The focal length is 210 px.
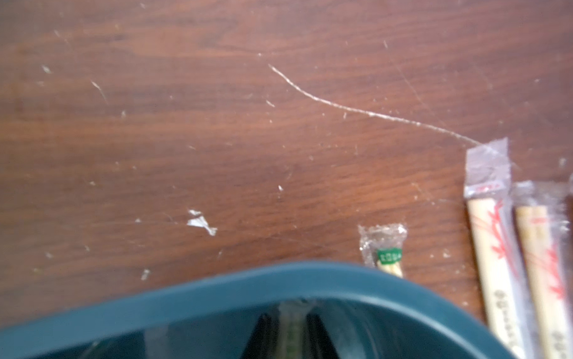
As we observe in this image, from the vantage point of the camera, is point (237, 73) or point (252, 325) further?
point (237, 73)

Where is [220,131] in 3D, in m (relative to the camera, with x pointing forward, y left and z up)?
(0.108, 0.033, 0.022)

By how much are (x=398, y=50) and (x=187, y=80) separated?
0.366ft

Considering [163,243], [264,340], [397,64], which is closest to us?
[264,340]

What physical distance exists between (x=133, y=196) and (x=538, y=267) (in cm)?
19.2

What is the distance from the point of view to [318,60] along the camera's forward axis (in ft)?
0.381

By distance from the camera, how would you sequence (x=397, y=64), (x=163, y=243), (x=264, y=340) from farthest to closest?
(x=397, y=64) → (x=163, y=243) → (x=264, y=340)

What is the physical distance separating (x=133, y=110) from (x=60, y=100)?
0.036 metres

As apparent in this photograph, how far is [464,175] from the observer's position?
10.6cm

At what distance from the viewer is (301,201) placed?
0.102 m

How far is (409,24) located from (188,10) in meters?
0.119

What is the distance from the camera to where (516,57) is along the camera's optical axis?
0.119 m

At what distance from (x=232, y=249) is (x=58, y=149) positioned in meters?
0.096

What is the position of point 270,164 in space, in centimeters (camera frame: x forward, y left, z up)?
(10.5, 0.8, 0.6)

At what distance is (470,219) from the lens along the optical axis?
0.333 ft

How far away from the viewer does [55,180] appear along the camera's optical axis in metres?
0.101

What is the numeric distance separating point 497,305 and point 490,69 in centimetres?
11.1

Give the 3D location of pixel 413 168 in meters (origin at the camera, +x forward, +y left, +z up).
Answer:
(0.106, -0.063, 0.005)

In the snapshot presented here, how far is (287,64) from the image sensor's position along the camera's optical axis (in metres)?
0.115

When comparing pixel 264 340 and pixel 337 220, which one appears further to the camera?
pixel 337 220

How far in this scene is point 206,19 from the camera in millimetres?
119

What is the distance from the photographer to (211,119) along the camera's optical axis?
0.109m
